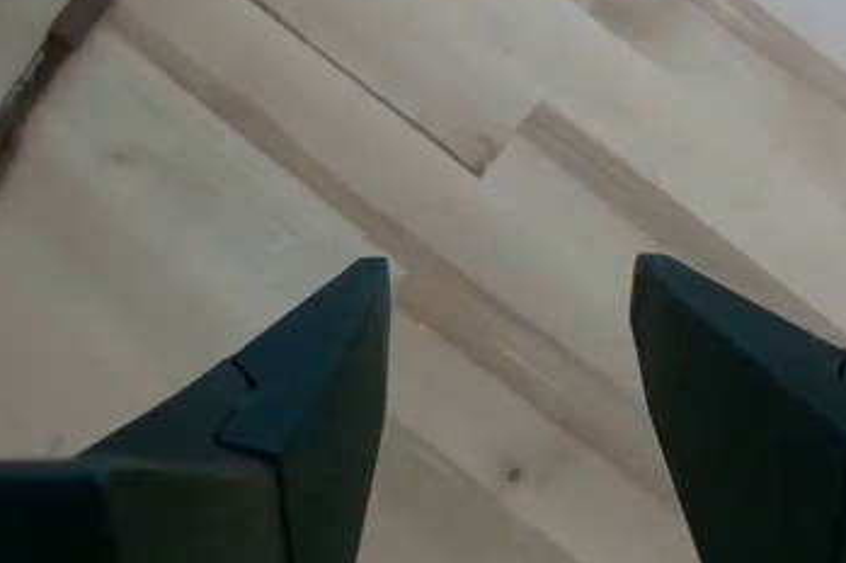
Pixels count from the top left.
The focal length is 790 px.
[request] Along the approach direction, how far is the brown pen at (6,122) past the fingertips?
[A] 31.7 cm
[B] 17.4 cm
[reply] [B] 17.4 cm
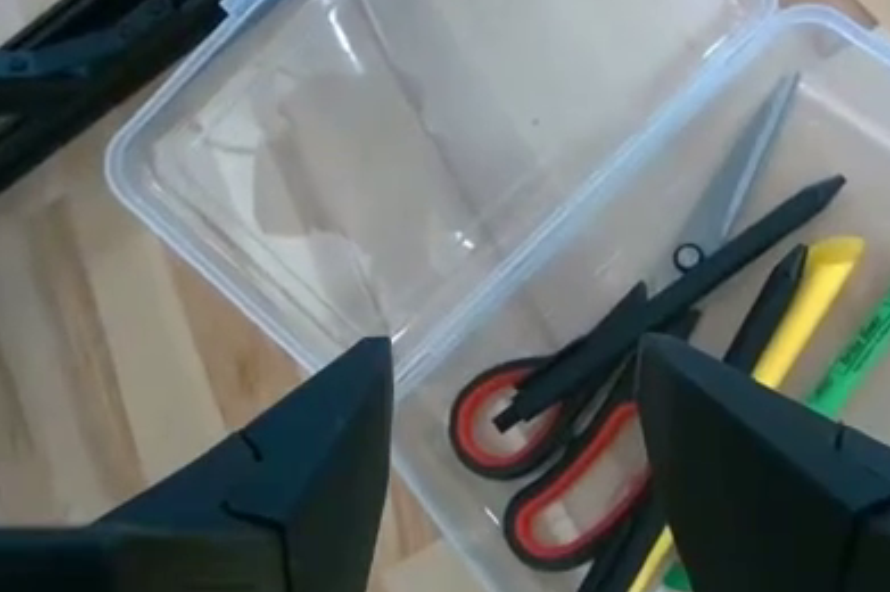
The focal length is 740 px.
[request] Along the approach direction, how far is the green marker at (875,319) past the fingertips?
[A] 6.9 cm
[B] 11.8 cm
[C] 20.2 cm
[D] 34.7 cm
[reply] [B] 11.8 cm
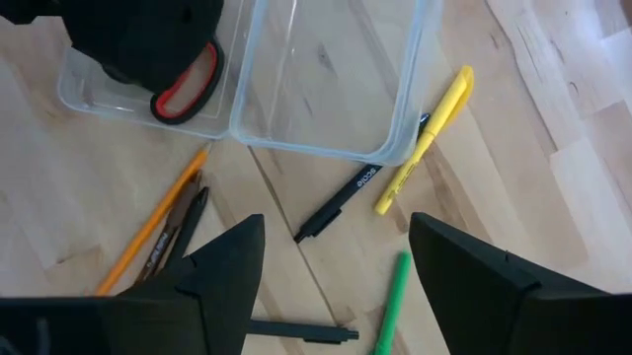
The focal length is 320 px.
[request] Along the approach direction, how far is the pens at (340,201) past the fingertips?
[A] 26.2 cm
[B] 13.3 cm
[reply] [B] 13.3 cm
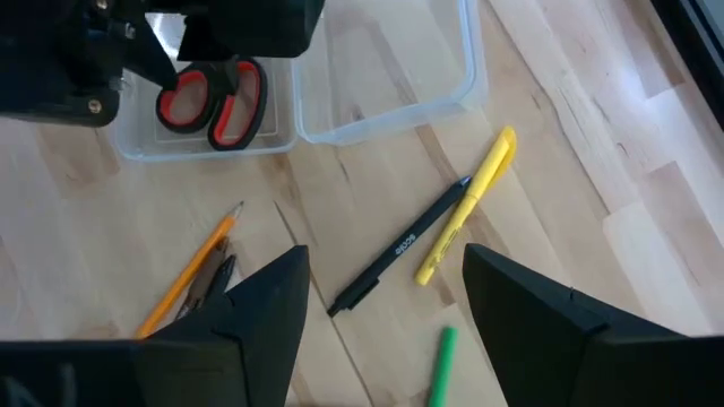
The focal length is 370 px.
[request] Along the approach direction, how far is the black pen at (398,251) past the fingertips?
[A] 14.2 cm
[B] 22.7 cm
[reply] [A] 14.2 cm
